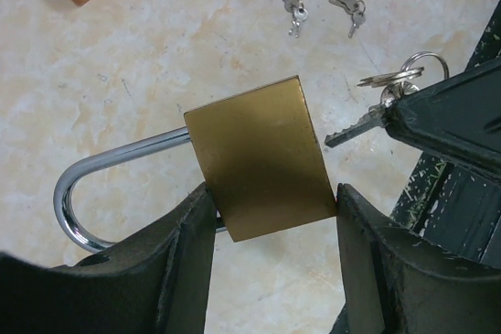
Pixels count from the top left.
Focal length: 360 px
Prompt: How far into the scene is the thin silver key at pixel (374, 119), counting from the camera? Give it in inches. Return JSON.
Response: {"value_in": 5.5}

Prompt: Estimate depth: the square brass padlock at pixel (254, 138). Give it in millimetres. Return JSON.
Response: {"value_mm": 130}

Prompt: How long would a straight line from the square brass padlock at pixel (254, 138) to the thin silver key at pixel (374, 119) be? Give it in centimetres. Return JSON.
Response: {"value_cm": 4.8}

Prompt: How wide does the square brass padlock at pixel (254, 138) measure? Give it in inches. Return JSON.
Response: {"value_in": 1.7}

